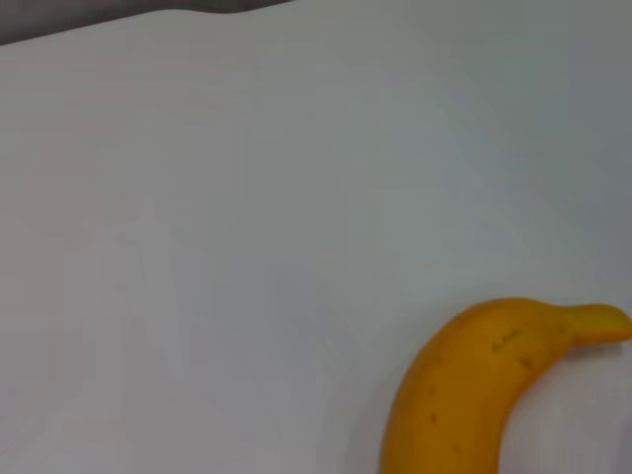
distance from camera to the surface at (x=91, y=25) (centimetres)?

approx. 41.6 centimetres

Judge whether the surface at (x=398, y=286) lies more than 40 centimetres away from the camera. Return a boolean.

false

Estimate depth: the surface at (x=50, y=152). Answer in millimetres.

approx. 341 millimetres

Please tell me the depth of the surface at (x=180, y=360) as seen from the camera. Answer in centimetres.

approx. 25.4 centimetres

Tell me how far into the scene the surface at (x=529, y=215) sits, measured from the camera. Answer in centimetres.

approx. 28.8 centimetres

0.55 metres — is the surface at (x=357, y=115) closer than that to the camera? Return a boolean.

true

